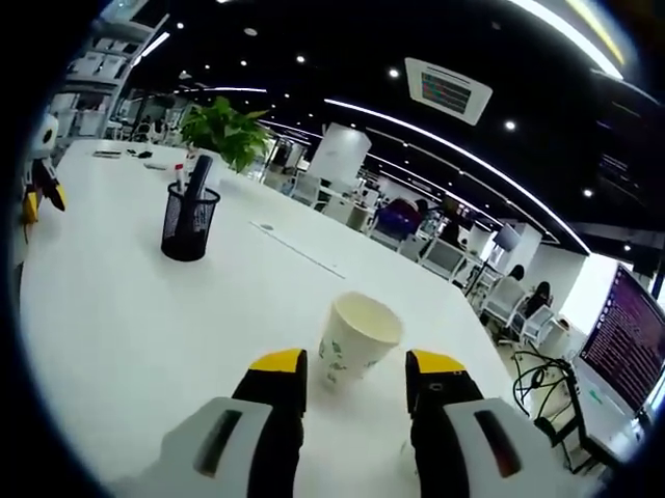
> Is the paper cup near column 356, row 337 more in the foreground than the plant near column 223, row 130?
yes
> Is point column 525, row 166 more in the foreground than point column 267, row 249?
no
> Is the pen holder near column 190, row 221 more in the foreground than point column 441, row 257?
yes
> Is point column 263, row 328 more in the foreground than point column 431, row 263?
yes
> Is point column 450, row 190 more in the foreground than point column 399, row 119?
no
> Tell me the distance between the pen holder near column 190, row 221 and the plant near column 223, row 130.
Estimated: 0.53 m.
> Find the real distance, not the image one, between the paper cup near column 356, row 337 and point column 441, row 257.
Roughly 2.58 m.
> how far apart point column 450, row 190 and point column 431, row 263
Roughly 3.42 m.
